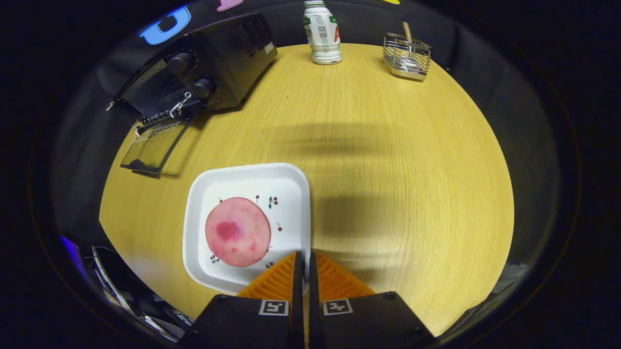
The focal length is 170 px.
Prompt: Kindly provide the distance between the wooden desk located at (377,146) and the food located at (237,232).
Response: The vector from the wooden desk located at (377,146) to the food located at (237,232) has a length of 19.3cm.

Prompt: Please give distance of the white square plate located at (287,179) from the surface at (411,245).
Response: The distance from the white square plate located at (287,179) to the surface at (411,245) is 15.3cm.

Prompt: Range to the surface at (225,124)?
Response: From the lens, the surface at (225,124) is about 25.6cm away.

